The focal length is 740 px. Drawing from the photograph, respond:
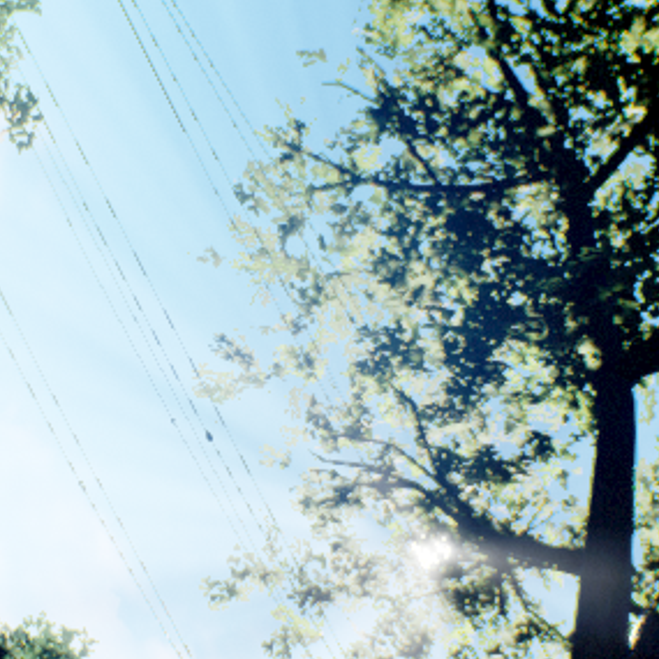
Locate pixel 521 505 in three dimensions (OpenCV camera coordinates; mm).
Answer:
(3424, 3388, 14969)

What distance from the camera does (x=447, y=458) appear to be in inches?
529

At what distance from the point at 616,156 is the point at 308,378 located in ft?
19.7

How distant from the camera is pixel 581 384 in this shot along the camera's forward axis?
478 inches

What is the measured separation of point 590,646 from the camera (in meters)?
7.24

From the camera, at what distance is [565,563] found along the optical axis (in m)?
8.46

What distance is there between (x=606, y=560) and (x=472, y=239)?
18.0 feet

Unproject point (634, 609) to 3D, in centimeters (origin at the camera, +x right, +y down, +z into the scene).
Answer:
(446, 434, 1237)

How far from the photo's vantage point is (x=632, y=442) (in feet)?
30.2

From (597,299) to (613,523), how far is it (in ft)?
7.84

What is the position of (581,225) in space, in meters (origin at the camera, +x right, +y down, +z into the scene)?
(3.25, -1.37, 11.26)

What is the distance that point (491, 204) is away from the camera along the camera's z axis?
40.1 feet

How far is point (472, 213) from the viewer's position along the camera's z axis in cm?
1249

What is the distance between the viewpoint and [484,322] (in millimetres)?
11599
